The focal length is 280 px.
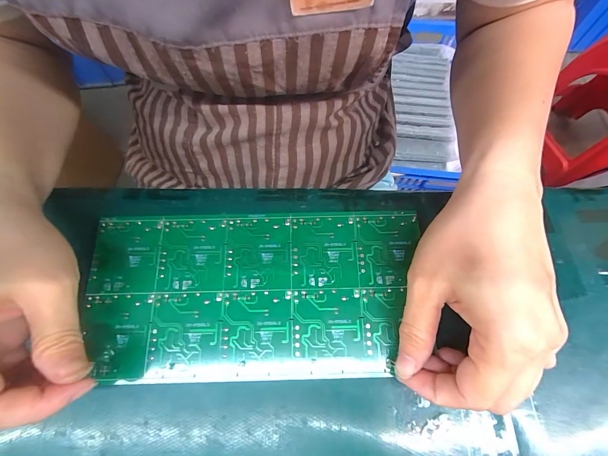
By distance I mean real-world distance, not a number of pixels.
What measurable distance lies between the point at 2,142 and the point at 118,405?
0.177m

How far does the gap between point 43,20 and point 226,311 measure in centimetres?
20.9

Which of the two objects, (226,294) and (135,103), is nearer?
(226,294)

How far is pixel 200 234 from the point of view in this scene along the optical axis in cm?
19.7

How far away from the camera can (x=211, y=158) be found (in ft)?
0.969

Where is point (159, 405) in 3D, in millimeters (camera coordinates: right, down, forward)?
(-88, 109, 170)

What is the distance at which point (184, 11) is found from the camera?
15.5 cm

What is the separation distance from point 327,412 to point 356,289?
0.247 feet

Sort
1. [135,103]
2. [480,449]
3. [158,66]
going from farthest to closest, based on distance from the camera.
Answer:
[135,103] → [158,66] → [480,449]

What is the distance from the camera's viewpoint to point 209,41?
17.2 centimetres

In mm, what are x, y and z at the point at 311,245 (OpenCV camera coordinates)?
(5, 12, 193)

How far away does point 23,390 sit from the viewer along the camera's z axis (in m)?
0.127

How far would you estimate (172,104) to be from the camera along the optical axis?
28.2 centimetres

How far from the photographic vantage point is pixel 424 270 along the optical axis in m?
0.150

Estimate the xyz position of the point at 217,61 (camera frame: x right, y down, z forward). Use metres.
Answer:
(-0.058, -0.112, 0.186)

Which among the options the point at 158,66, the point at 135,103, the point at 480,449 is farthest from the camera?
the point at 135,103

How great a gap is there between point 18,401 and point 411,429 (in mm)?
199

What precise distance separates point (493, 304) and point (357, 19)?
0.576ft

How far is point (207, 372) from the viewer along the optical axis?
6.76 inches

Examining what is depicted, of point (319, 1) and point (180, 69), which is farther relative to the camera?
point (180, 69)

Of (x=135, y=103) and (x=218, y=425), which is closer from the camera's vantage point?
(x=218, y=425)

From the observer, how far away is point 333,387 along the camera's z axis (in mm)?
172

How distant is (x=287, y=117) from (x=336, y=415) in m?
0.238
